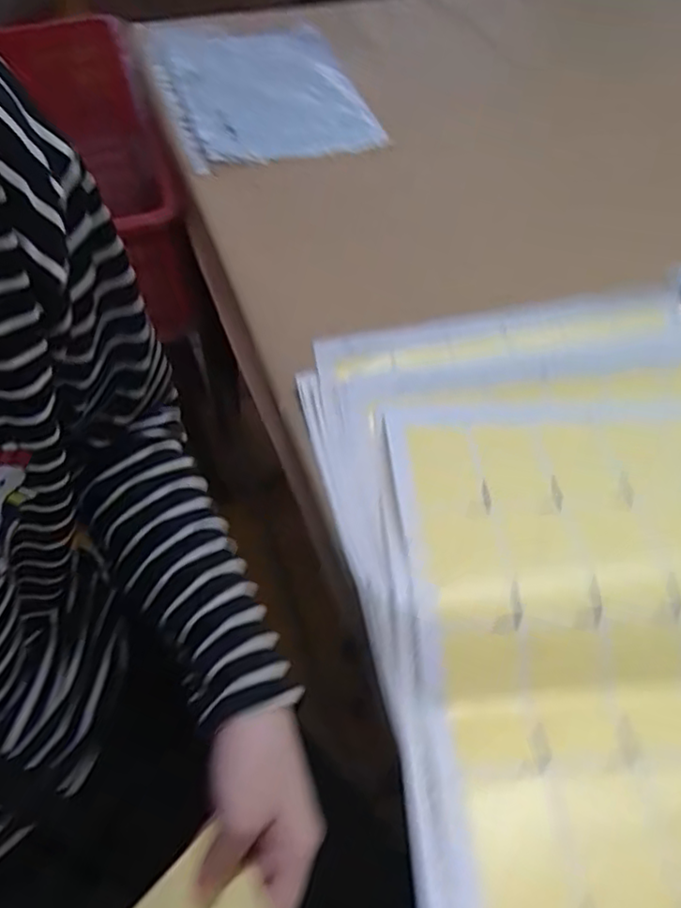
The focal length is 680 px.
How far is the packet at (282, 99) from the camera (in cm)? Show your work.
Endpoints: (146, 38), (388, 140)
True size ≈ 32.2 cm
Size in pixels = √((388 − 146)² + (140 − 38)²) = 263 px
Depth = focal length × true size / size in pixels = 680 × 32.2 / 263 = 83.3 cm
